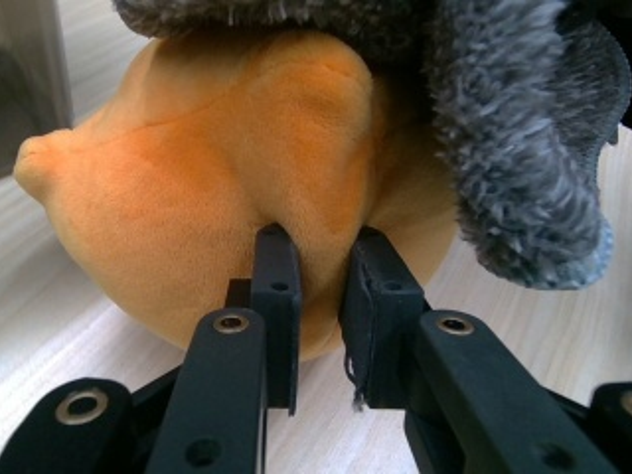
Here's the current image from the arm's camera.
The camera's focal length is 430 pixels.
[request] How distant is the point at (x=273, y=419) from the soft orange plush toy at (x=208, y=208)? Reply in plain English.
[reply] 10.2cm or so.
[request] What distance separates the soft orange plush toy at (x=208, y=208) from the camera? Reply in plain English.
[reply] Looks like 10.2cm.
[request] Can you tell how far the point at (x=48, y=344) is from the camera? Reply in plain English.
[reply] About 16.2cm from the camera.
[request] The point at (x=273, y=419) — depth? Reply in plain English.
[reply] Approximately 16.6cm.
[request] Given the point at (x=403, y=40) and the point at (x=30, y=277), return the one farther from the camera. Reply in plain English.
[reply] the point at (x=30, y=277)
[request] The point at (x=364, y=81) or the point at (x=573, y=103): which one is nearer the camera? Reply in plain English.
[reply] Looks like the point at (x=364, y=81).
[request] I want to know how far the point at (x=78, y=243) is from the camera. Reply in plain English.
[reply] It's 11.8cm away.
